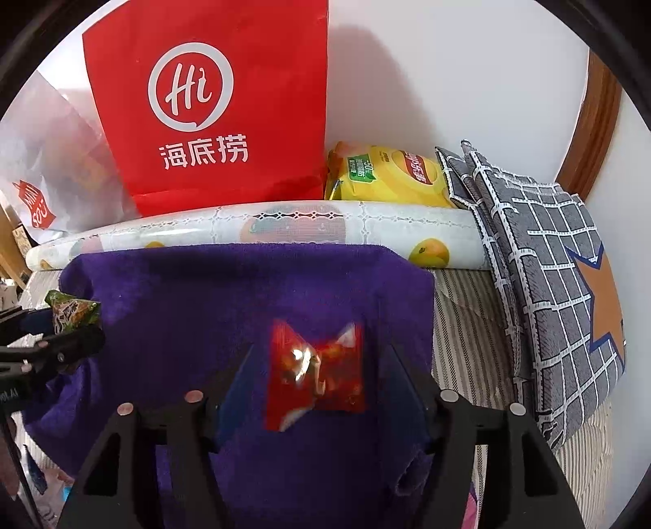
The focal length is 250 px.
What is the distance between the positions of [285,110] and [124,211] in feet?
0.809

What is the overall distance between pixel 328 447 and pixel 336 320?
89 millimetres

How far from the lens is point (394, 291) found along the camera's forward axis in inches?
6.73

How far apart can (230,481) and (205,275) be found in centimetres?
15.9

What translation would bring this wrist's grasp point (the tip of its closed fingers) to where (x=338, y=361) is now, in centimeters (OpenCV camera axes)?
(1.0, 1.5, 3.1)

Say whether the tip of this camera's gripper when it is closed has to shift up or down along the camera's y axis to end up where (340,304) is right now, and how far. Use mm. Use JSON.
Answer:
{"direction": "up", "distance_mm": 20}

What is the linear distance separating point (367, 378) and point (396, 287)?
0.066m

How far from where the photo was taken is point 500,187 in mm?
167

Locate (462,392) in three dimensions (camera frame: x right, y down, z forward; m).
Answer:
(0.107, 0.082, 0.155)

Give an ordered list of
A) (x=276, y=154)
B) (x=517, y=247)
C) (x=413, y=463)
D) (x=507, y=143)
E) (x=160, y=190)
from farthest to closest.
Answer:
(x=507, y=143), (x=160, y=190), (x=276, y=154), (x=517, y=247), (x=413, y=463)

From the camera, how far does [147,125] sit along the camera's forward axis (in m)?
0.154

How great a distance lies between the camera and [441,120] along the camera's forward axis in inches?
10.28

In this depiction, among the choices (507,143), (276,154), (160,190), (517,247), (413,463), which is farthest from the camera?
(507,143)

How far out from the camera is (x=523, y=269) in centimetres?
14.2

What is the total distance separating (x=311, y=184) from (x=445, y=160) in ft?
0.602

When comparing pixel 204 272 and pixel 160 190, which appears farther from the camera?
pixel 160 190

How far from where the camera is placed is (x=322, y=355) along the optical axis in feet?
0.534

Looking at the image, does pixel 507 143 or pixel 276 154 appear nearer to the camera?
pixel 276 154

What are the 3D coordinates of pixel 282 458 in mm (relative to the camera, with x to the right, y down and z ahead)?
(-23, 106, 123)

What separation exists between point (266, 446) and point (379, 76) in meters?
0.382

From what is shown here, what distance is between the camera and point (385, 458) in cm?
11.6

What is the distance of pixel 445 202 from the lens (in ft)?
0.794

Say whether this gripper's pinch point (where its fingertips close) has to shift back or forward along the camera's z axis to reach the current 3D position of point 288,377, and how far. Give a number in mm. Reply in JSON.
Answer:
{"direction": "forward", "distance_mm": 26}

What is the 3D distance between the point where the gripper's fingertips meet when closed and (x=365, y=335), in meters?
0.050

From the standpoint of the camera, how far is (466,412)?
0.211 ft

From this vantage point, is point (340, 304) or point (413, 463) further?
point (340, 304)

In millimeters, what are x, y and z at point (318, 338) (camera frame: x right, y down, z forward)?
(-2, 38, 172)
